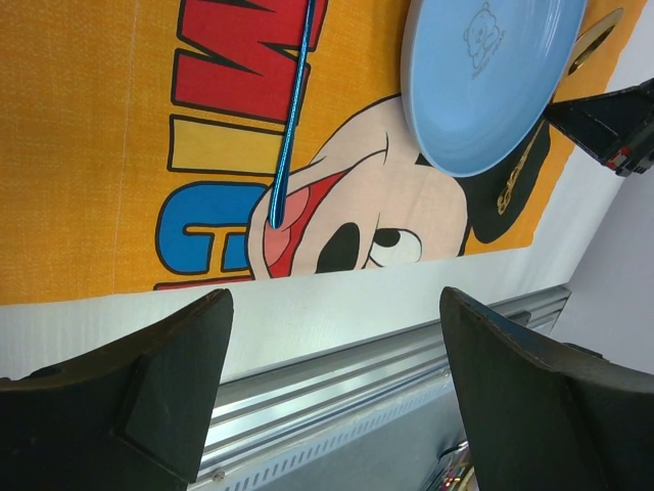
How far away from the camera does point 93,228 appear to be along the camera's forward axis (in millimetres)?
189

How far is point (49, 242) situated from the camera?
0.590ft

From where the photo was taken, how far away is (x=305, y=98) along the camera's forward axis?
0.752 feet

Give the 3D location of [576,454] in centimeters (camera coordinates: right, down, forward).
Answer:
(4.0, 3.4, 6.4)

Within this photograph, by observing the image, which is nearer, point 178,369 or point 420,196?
point 178,369

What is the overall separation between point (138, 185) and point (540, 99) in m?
0.332

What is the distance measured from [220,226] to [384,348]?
0.866 ft

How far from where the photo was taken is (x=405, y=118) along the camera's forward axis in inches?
11.25

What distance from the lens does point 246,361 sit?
0.304 m

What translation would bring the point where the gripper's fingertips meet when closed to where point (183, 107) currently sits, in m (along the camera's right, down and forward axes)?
(-0.072, -0.085, 0.041)

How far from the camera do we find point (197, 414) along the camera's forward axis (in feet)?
0.367

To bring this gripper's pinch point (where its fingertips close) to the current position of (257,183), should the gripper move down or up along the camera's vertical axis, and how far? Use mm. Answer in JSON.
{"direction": "up", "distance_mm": 56}

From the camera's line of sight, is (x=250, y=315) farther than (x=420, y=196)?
No

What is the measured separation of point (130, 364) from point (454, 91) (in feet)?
0.973

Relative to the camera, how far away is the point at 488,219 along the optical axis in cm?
44.4

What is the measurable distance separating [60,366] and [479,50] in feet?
1.067

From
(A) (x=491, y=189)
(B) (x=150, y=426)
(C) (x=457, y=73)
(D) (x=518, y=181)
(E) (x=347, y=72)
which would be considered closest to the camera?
(B) (x=150, y=426)

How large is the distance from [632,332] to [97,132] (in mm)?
934

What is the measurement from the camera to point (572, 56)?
1.249 ft

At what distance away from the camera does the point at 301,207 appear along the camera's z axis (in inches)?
10.45

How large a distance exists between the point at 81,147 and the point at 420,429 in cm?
60.9

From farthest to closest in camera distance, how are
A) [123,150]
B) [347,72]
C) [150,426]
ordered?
[347,72]
[123,150]
[150,426]

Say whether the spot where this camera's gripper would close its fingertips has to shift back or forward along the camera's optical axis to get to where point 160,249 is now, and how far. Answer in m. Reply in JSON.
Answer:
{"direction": "forward", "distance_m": 0.066}

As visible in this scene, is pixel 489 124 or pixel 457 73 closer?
pixel 457 73

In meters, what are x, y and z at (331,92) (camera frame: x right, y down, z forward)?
(0.000, -0.092, 0.238)

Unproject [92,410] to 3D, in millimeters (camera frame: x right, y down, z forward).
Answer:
(-39, 27, 64)

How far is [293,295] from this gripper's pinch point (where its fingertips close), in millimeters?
156
